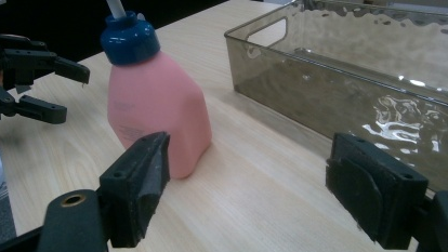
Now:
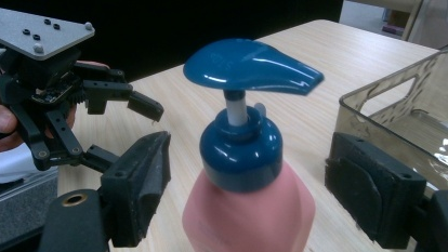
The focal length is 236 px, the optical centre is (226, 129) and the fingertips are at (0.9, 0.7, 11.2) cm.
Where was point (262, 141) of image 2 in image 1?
[138, 28]
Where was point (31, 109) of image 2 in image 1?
out of view
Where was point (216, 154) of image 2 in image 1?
[112, 41]
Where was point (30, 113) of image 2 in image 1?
out of view
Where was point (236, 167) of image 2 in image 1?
[125, 44]
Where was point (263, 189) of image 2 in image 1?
[149, 63]
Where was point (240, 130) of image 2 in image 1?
[121, 18]
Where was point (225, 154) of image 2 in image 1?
[117, 38]
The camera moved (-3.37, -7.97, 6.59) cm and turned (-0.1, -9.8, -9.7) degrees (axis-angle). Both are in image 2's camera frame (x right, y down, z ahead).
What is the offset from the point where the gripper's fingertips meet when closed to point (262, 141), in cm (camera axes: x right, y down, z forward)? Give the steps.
Match in image 1: (138, 28)
Lens distortion: small
With the camera's turn undone = (138, 28) rotated by (0.1, 9.8, 9.7) degrees = (199, 22)
Shift in y = 22 - 141 = -119 px
Pixels from centre = 22 - 129 = -107 px
Depth = (focal length * move down - pixels from centre * move ahead) / shift = (236 * (-7.97) - (-107) * 6.59) / (-119) = (-1880.92 - (-705.13)) / (-119) = -1175.79 / (-119) = 9.9 cm
Right of the camera = (x - centre x) * depth / focal length = (262 - 226) * 9.9 / 236 = 1.5 cm
Down from the camera = (y - centre y) * depth / focal length = (141 - 129) * 9.9 / 236 = 0.5 cm
From the fingertips = (right, down, depth) - fingertips = (1.5, 0.5, 9.9) - (0.9, 0.7, 11.2) = (0.6, -0.2, -1.3) cm
Would closing now pinch that exact spot? yes
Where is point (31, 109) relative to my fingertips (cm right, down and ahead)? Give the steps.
Match in image 1: out of view, so can't triangulate
Estimated depth ≈ 20.1 cm
Right of the camera ≈ -16.8 cm
Down from the camera ≈ -1.7 cm
From the fingertips = (right, down, depth) - fingertips = (-16.8, -1.7, 20.1) - (0.9, 0.7, 11.2) = (-17.7, -2.4, 8.9) cm
Would closing now pinch that exact spot? no
